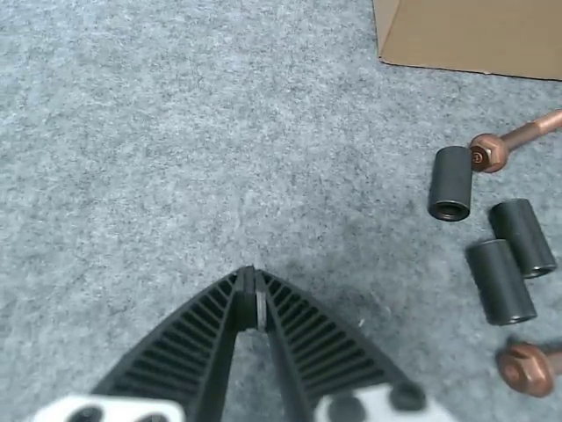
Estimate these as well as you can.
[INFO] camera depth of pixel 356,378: 83 mm
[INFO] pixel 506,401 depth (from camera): 161 mm
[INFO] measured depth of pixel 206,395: 84 mm
